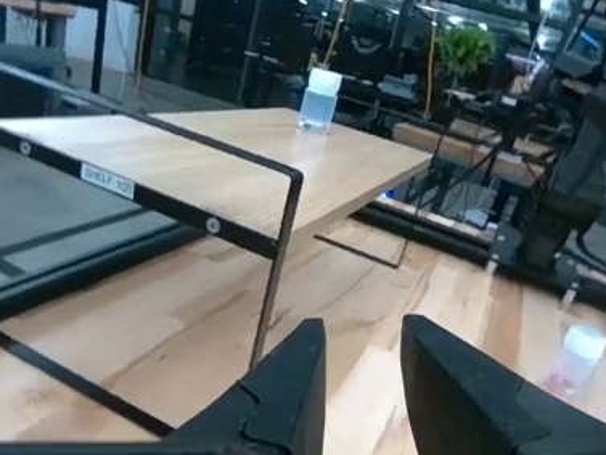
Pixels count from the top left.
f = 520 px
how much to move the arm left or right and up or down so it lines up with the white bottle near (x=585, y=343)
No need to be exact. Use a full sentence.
Aiming the tool tip at the white bottle near (x=585, y=343) without moving forward requires 0.23 m to the right and 0.18 m down.
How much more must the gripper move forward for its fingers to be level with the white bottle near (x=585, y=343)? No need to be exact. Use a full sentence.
The fingertips would draw even with the white bottle near (x=585, y=343) after a forward move of 0.30 m.
